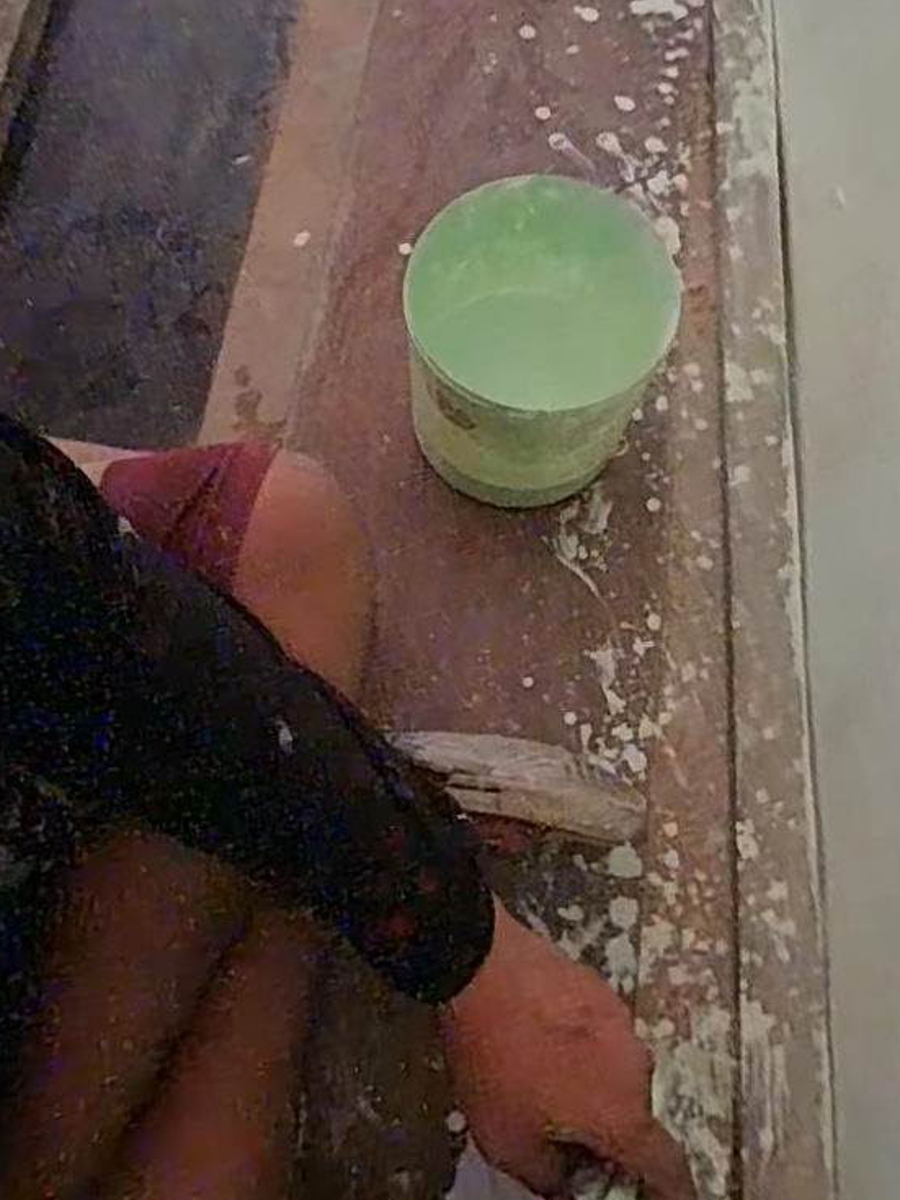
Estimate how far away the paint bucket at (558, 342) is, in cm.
59.9
